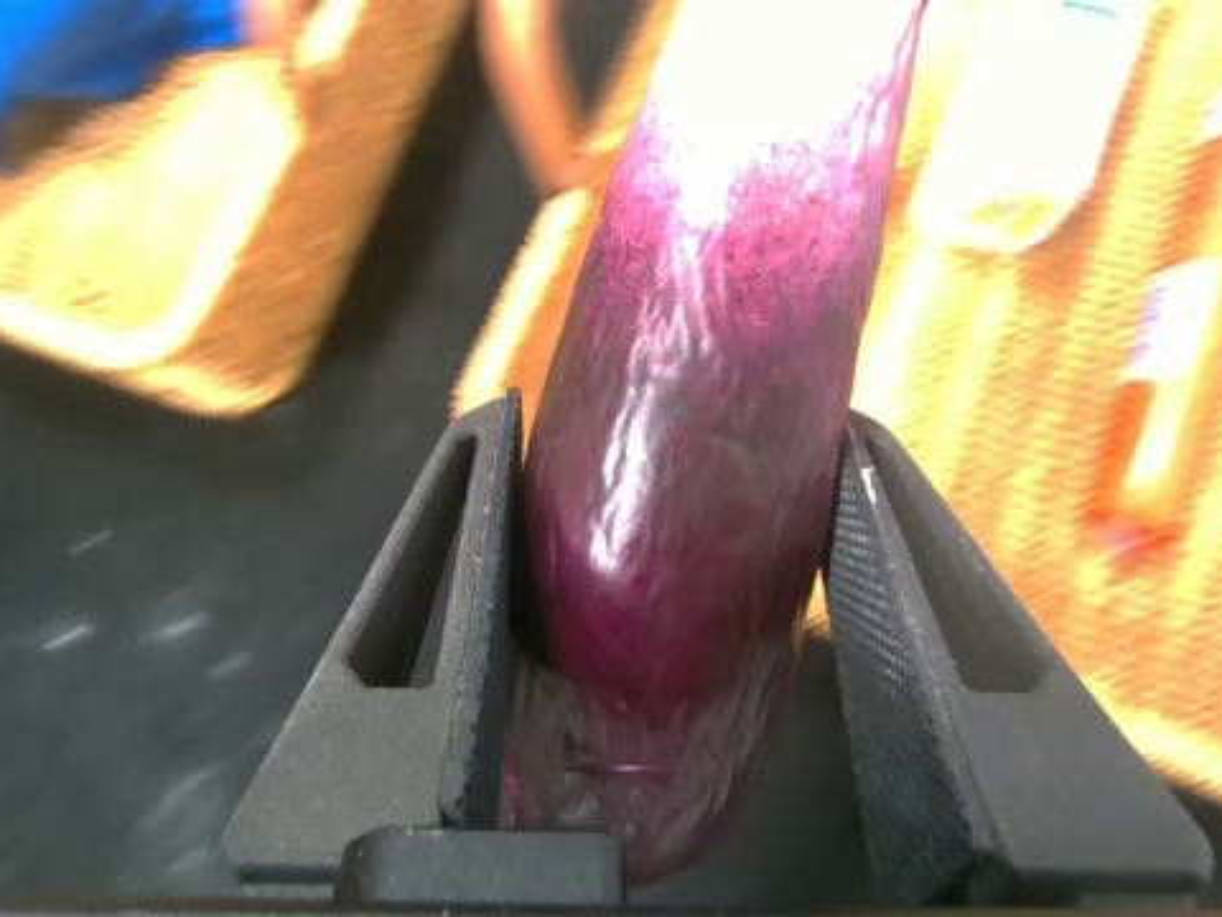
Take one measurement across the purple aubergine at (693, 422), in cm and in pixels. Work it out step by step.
Physical span ≈ 4.0 cm
Edge pixels: (544, 395), (839, 450)
Span in the image = sqrt((839 - 544)^2 + (450 - 395)^2) = 300 px
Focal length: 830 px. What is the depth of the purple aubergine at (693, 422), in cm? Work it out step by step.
Depth = focal length * physical span / span in the image = 830 * 4.0 / 300 = 11.1 cm
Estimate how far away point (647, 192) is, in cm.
10.5
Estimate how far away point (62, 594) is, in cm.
31.4
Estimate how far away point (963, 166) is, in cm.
25.8
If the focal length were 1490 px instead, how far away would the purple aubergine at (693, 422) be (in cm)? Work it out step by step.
Depth = focal length * physical span / span in the image = 1490 * 4.0 / 300 = 19.9 cm
